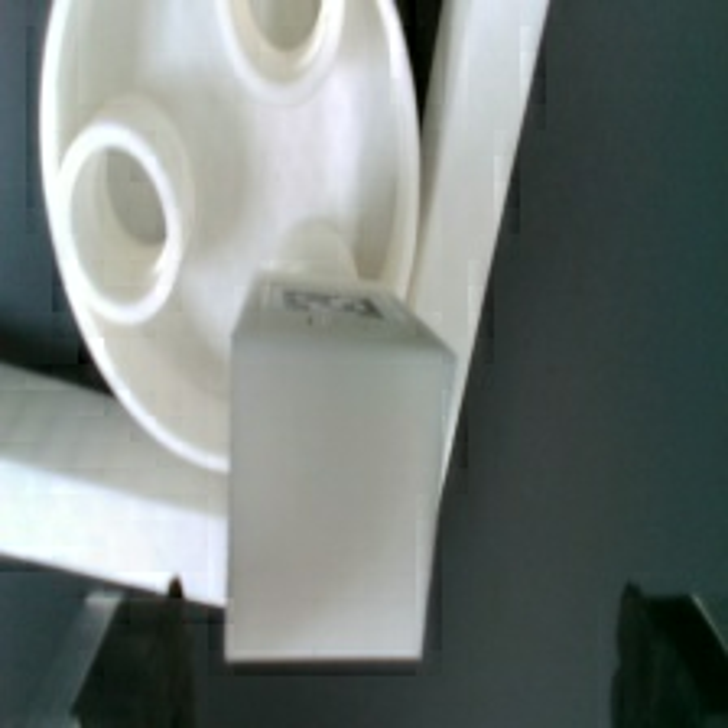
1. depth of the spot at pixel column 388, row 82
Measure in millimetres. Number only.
160
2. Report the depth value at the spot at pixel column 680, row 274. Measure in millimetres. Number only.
199
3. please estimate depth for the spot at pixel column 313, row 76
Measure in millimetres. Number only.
144
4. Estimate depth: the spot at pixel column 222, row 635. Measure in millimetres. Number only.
219
